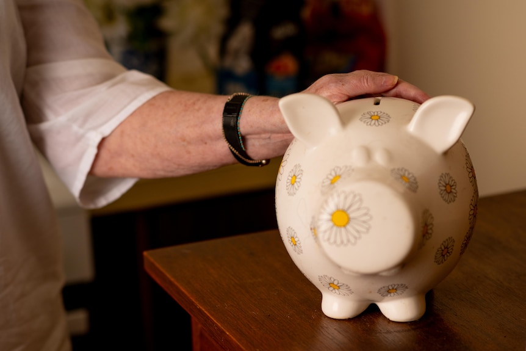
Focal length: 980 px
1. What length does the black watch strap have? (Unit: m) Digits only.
0.074
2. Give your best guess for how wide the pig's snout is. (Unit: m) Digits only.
0.081
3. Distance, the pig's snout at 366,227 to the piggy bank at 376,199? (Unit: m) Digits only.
0.025
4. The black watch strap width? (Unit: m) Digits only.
0.017
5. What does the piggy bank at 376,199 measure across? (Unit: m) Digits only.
0.179
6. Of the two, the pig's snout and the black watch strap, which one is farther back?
black watch strap
